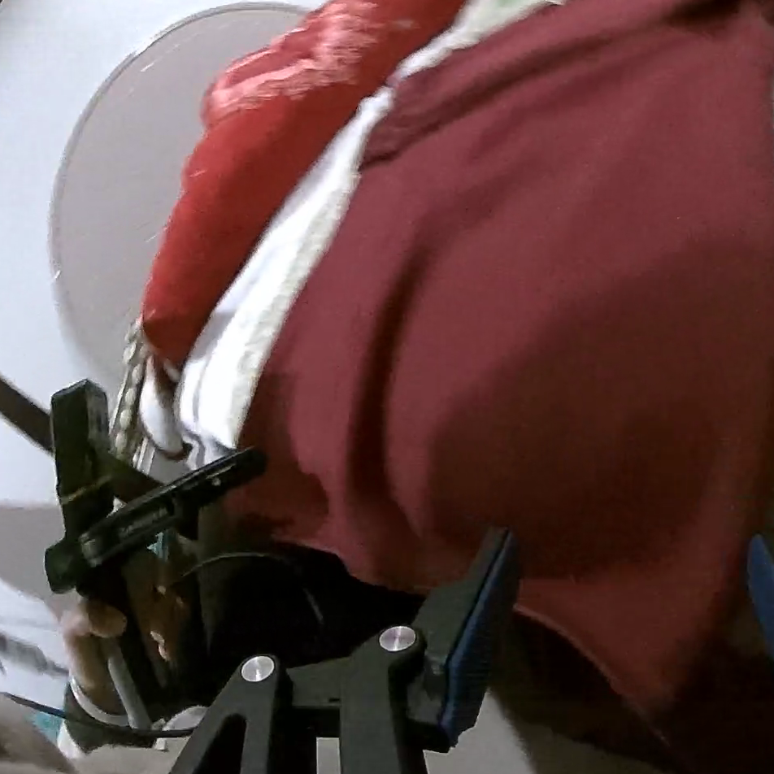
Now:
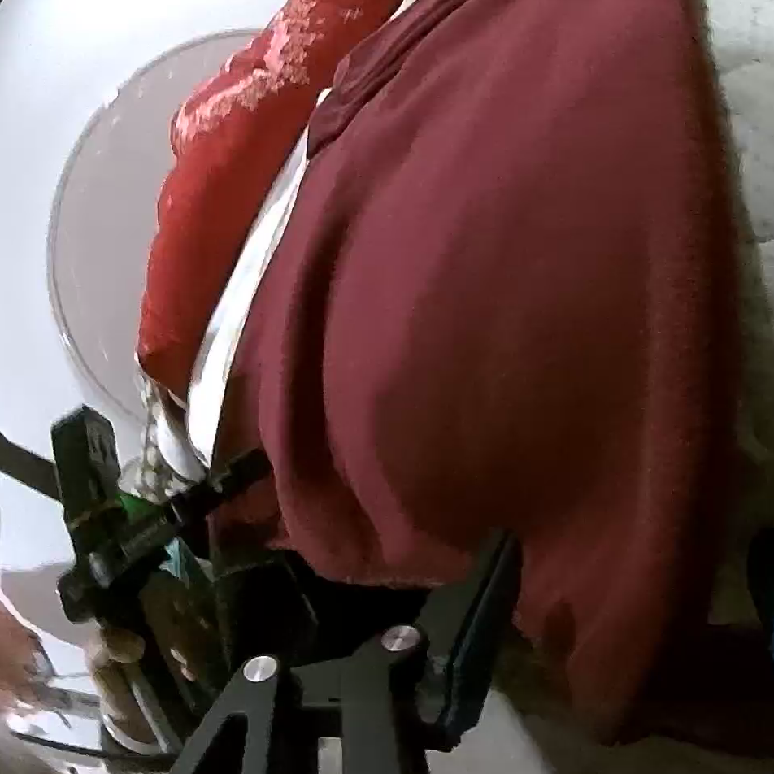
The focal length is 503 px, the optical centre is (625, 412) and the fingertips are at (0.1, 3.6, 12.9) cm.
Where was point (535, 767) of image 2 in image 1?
[522, 766]
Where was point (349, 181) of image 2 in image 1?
[404, 210]
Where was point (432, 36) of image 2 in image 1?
[507, 93]
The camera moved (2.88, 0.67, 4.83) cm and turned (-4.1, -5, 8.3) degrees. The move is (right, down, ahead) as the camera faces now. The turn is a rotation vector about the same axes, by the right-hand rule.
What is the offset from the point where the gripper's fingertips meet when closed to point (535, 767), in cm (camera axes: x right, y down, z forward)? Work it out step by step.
Same point in image 1: (522, 766)
Lens distortion: too large to triangulate
Estimated depth ≈ 16.5 cm
Right of the camera ≈ -3.7 cm
Down from the camera ≈ 14.4 cm
From the fingertips = (right, down, depth) - fingertips = (-3.7, 14.4, 16.5) - (0.1, 3.6, 12.9) = (-3.8, 10.8, 3.6) cm
Would closing now pinch that exact spot? no
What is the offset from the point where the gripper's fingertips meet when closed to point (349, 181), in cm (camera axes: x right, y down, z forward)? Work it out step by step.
Same point in image 1: (404, 210)
Lens distortion: too large to triangulate
Estimated depth ≈ 18.5 cm
Right of the camera ≈ -12.5 cm
Down from the camera ≈ -10.5 cm
From the fingertips = (right, down, depth) - fingertips = (-12.5, -10.5, 18.5) - (0.1, 3.6, 12.9) = (-12.6, -14.1, 5.6) cm
Would closing now pinch that exact spot? no
